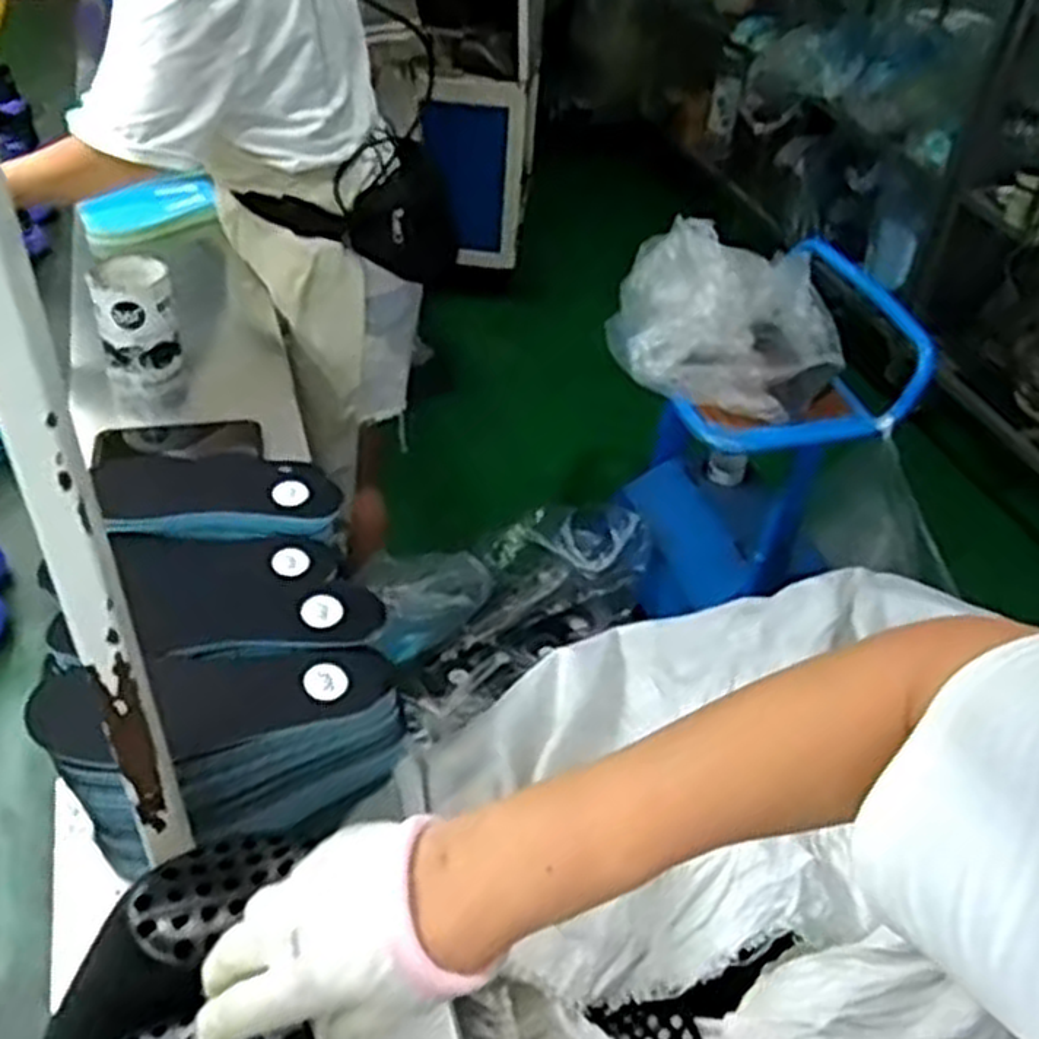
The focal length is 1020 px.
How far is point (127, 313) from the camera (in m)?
1.089
